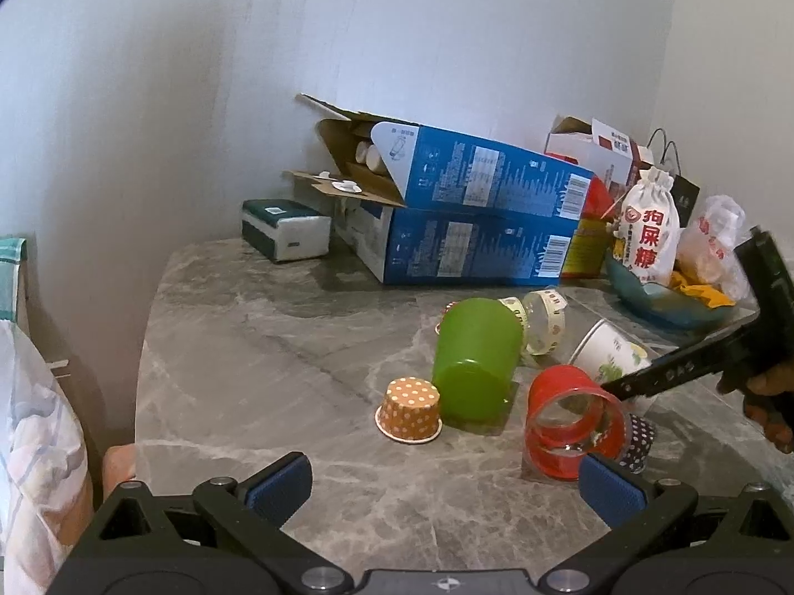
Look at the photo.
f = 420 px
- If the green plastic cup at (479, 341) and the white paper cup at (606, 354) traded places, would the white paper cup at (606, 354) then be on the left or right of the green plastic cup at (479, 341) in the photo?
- left
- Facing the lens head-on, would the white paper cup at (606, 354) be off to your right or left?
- left
